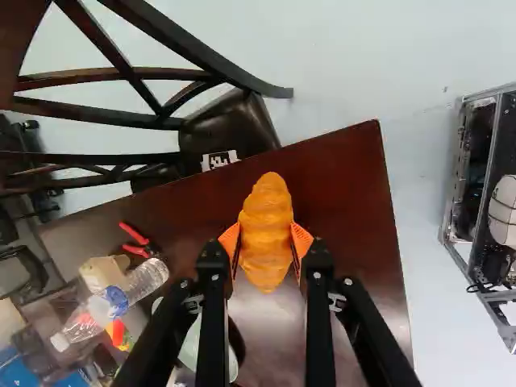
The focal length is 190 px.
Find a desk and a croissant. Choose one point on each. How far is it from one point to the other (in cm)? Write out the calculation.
Desk: at (347, 185), depth ≈ 21.1 cm
Croissant: at (267, 211), depth ≈ 17.3 cm
Gap in the image plane ≈ 9.2 cm
Depth gap = 21.1 - 17.3 = 3.8 cm
Distance = √(gap in the image plane² + depth gap²) = √(9.2² + 3.8²) = 10.0 cm
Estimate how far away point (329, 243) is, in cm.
24.2
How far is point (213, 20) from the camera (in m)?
0.866
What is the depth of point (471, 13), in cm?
55.6
